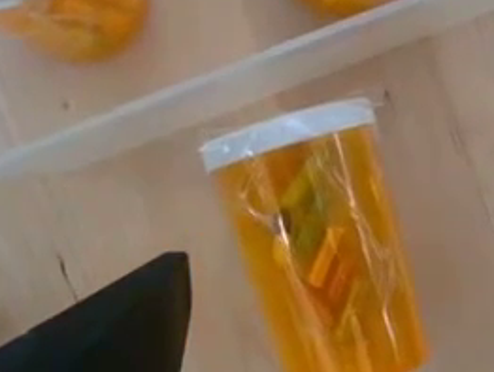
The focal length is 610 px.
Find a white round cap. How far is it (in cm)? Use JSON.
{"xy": [334, 118], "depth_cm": 14.2}
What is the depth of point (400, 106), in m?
0.178
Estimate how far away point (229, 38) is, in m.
0.177
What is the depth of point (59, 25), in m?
0.133
